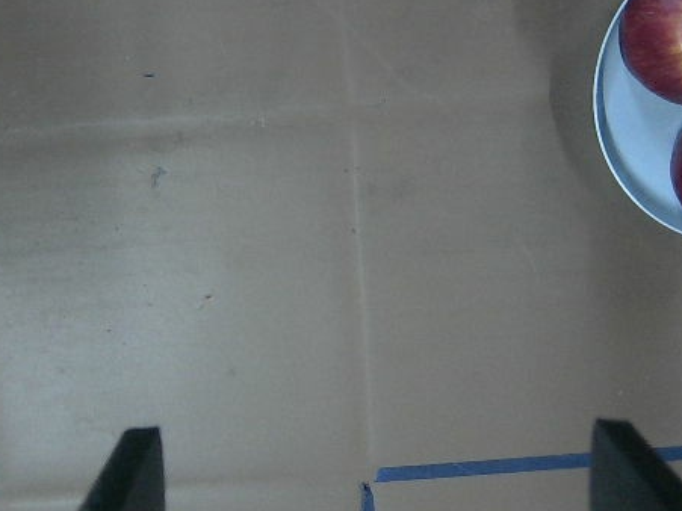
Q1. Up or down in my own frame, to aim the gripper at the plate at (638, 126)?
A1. up

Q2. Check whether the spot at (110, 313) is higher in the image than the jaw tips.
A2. yes

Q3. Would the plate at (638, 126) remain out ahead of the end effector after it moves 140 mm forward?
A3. yes

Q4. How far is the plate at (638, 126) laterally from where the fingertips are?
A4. right by 0.178 m

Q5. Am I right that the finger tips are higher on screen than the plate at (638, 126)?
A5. no

